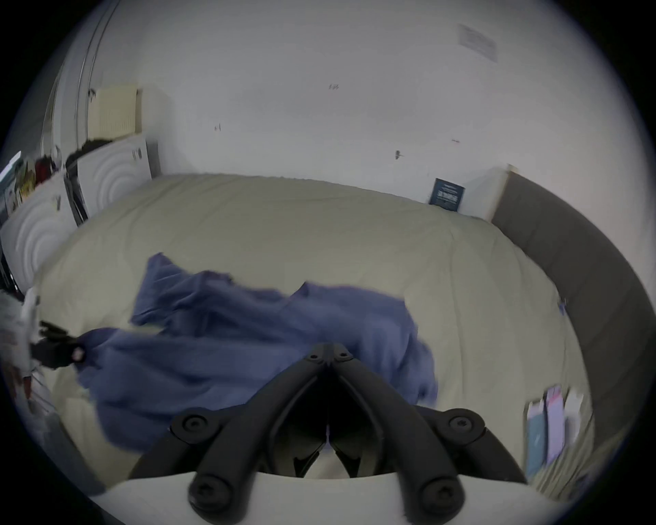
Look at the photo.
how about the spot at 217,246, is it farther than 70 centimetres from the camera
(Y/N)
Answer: N
